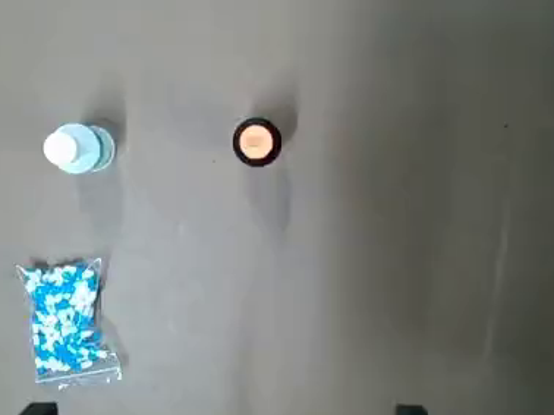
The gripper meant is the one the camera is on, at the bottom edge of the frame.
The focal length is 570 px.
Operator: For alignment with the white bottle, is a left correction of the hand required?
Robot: Yes.
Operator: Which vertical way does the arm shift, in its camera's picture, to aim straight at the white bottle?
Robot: up
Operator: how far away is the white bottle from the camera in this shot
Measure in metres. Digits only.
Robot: 0.506
